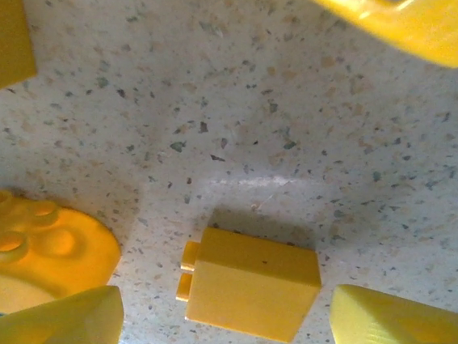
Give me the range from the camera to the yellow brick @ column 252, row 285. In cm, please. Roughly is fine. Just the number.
10
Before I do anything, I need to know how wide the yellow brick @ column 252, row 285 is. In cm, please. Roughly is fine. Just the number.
3
